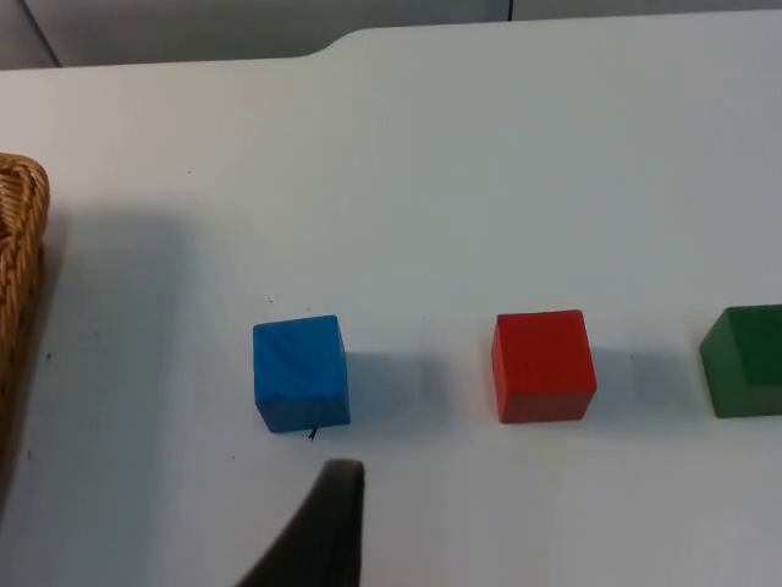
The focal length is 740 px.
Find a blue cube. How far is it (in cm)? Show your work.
Pixel: (301, 374)
Endpoints: (296, 320), (304, 430)
Apparent span = √((304 − 296)² + (430 − 320)²) = 110 px
True span ≈ 6.5 cm
Depth = focal length × true span ÷ apparent span = 740 × 6.5 ÷ 110 = 43.7 cm
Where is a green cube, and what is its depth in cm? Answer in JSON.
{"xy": [745, 361], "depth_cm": 39.4}
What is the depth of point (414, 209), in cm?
51.2
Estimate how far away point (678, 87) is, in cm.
55.6
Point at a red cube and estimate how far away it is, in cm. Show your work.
Pixel: (544, 363)
Endpoints: (540, 311), (547, 421)
Apparent span = √((547 − 540)² + (421 − 311)²) = 110 px
True span ≈ 6.4 cm
Depth = focal length × true span ÷ apparent span = 740 × 6.4 ÷ 110 = 43.1 cm
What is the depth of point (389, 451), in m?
0.429
